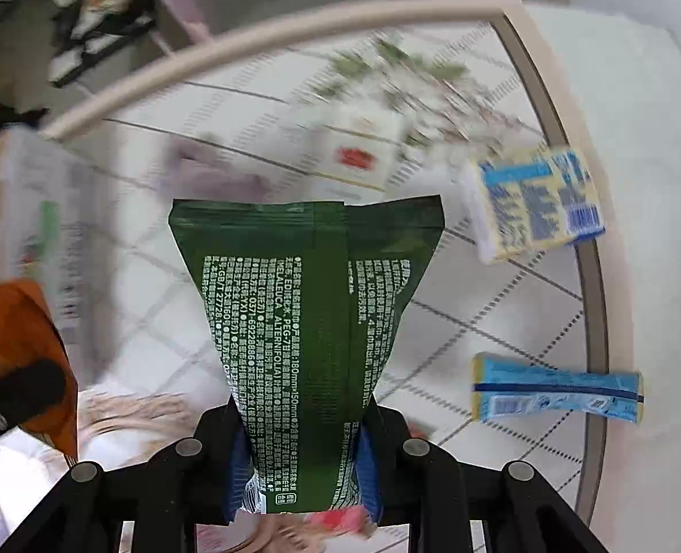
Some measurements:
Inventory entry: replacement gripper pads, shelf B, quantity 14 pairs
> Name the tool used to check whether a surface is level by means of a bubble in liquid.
A spirit level
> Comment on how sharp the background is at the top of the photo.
The background at the top is blurry.
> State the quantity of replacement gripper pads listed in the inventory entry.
14 pairs
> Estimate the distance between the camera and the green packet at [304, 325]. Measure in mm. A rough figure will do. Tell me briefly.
86 millimeters or so.
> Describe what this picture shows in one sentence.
A black gripper holds a green packet covered in white print above a table with a diamond-patterned surface, with other packaged items around it.
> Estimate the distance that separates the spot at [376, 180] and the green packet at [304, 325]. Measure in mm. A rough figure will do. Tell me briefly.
The distance is about 166 millimeters.
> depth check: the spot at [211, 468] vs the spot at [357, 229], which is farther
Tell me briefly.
I think the spot at [357, 229].
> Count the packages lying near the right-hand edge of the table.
There are two.
